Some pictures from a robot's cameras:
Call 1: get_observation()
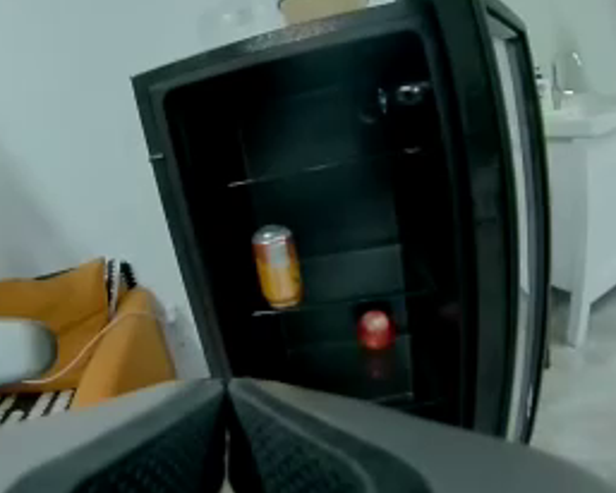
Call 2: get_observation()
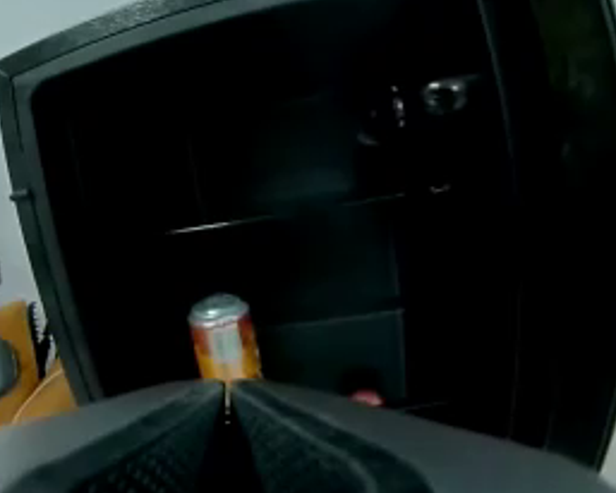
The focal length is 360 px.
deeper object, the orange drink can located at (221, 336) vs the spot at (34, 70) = the orange drink can located at (221, 336)
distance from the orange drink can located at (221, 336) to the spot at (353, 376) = 33.1 cm
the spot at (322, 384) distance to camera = 59.8 cm
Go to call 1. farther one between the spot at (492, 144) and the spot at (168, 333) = the spot at (168, 333)
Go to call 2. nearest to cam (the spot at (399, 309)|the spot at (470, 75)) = the spot at (470, 75)
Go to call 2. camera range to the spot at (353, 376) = 59.7 cm
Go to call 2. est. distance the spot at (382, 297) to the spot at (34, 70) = 52.4 cm
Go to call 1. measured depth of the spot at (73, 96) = 91.7 cm
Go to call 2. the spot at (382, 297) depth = 56.4 cm
